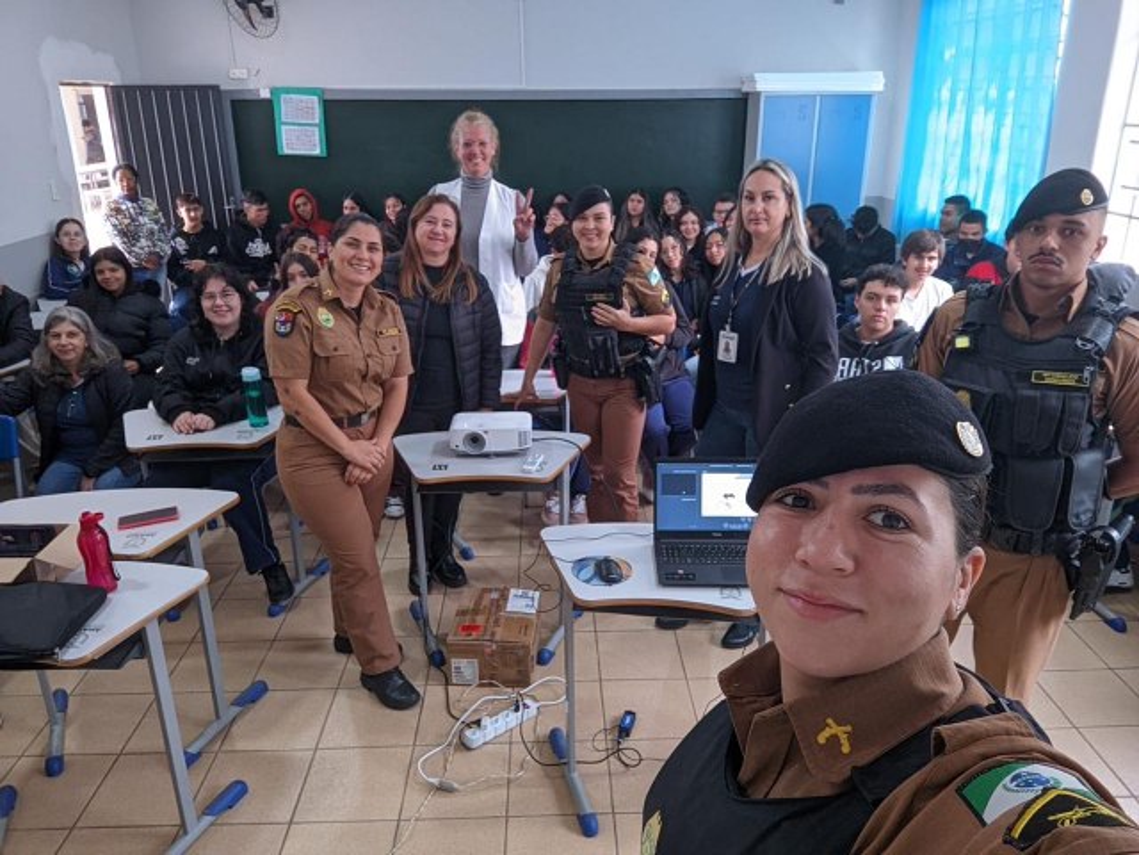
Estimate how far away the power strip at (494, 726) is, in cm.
278.7
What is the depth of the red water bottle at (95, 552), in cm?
218.2
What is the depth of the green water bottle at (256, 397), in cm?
357.0
